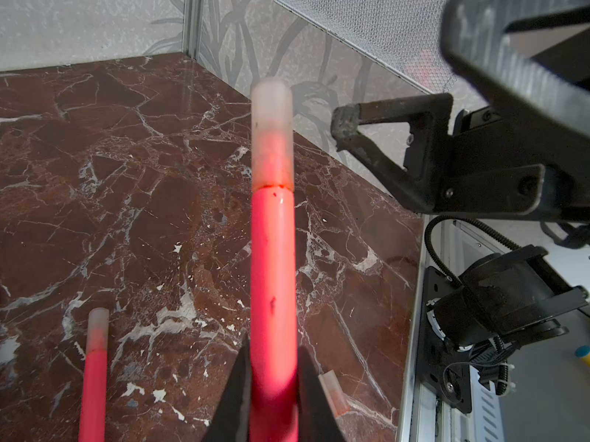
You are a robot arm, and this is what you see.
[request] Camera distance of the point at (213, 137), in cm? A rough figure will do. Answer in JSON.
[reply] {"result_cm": 45}
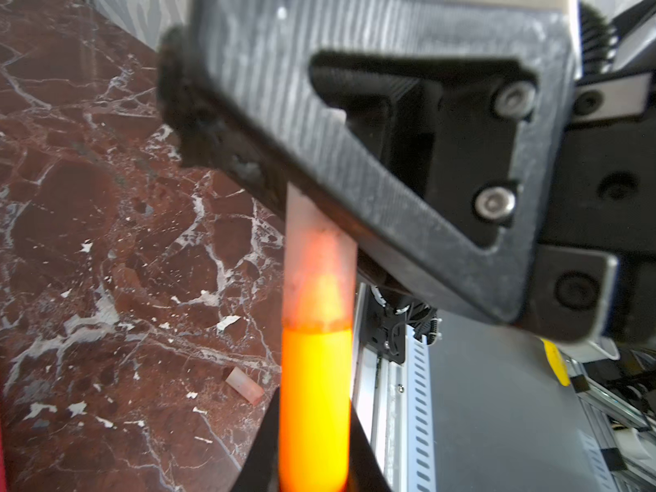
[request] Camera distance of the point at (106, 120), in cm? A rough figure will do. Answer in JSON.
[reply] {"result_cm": 37}
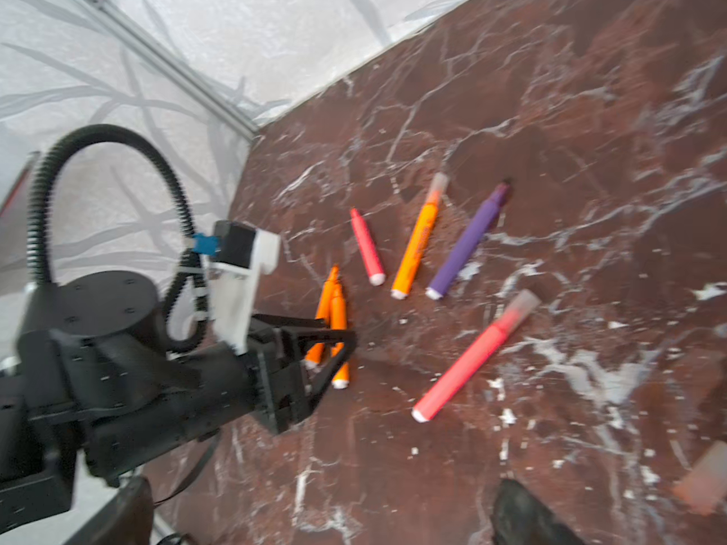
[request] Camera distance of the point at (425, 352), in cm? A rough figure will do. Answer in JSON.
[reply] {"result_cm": 36}
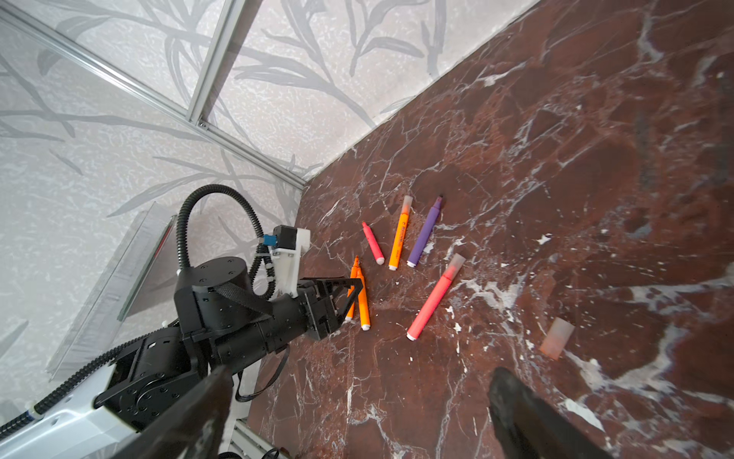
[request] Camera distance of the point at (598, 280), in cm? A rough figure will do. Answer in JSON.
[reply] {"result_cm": 25}
